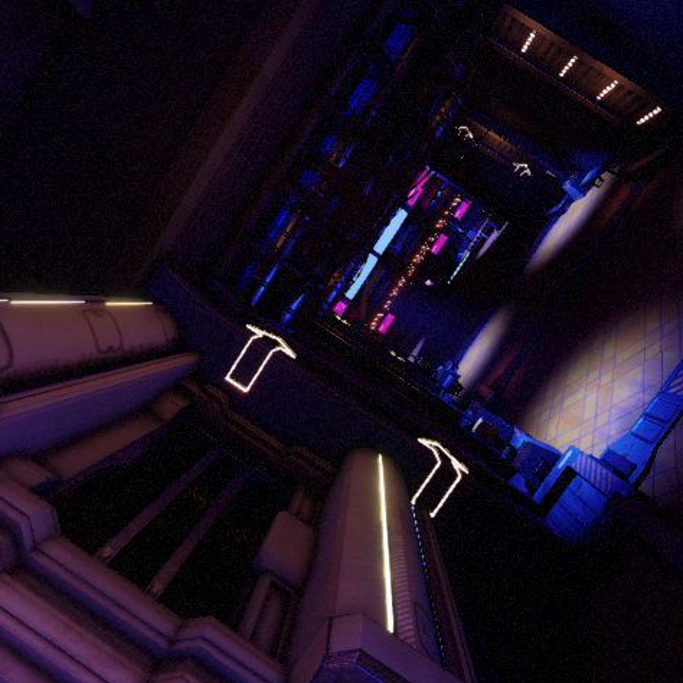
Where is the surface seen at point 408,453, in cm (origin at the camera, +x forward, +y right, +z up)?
(791, 113, -189)

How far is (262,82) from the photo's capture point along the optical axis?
750 centimetres

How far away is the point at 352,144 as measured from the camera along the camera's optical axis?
11.2 m

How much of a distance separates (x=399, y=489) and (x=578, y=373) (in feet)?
27.3

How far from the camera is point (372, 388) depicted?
1367cm

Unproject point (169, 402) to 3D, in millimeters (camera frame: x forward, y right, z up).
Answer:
(7052, -2642, -930)

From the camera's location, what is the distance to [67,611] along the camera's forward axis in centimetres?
318

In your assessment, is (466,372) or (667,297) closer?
(667,297)

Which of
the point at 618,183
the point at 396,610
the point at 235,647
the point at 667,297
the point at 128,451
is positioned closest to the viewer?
the point at 235,647

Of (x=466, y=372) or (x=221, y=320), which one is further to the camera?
(x=466, y=372)

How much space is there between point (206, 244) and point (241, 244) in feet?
3.86

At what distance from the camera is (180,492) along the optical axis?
18.6 ft

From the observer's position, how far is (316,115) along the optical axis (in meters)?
10.1

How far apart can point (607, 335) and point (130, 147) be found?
12.2 meters

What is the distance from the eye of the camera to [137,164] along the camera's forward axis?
7596 millimetres

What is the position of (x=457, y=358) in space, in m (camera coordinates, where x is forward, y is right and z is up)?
(26.08, 6.51, -0.90)

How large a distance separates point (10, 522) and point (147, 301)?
502cm

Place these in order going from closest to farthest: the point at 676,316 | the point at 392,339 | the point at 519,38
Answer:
the point at 676,316
the point at 519,38
the point at 392,339

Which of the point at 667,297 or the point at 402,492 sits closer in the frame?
the point at 402,492

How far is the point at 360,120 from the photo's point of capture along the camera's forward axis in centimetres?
1065

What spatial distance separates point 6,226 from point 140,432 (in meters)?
4.87

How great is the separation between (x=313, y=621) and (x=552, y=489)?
25.3ft

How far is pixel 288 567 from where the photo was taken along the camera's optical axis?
5.10 m
